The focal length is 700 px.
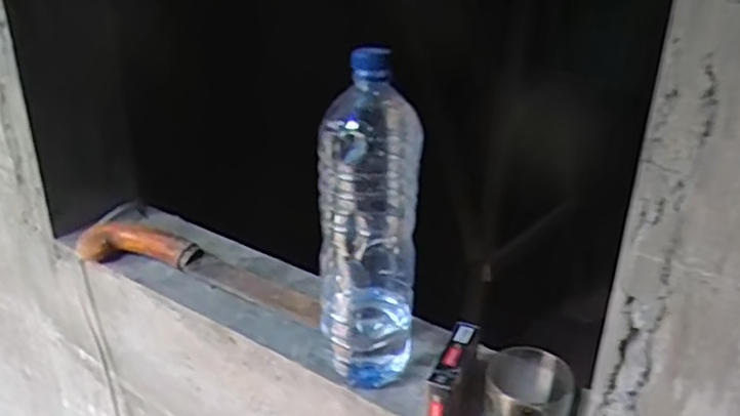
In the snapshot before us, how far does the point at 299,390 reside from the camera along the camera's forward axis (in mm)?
722

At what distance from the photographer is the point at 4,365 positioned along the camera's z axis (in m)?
1.198

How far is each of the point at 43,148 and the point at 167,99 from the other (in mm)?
163

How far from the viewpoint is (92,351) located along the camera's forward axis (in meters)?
0.959

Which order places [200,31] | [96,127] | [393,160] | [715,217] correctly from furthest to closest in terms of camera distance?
[96,127]
[200,31]
[393,160]
[715,217]

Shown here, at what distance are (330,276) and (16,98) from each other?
0.476m

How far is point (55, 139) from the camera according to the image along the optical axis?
2.838 feet

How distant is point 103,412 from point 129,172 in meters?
0.356

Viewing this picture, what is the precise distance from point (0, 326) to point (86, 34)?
1.827 feet

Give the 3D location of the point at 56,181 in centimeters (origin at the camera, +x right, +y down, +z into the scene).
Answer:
(-39.7, -3.3, 89.0)

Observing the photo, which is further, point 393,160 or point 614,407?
point 393,160

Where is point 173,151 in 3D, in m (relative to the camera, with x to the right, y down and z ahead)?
(-0.256, -0.074, 0.914)

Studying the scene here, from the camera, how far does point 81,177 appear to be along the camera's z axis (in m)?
0.923

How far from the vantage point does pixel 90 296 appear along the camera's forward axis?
2.981ft

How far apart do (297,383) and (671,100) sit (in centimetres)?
47.0

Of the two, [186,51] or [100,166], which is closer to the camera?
[186,51]

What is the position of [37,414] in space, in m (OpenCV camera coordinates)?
(-0.569, 0.353, 1.200)

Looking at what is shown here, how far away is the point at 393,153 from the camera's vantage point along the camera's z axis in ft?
2.087

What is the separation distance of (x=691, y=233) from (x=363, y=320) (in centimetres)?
36.2

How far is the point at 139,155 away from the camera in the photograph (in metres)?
0.957

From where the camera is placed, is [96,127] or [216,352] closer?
[216,352]

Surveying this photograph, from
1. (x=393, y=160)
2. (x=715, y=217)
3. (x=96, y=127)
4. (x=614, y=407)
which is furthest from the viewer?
(x=96, y=127)

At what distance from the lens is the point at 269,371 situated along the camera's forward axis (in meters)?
0.744
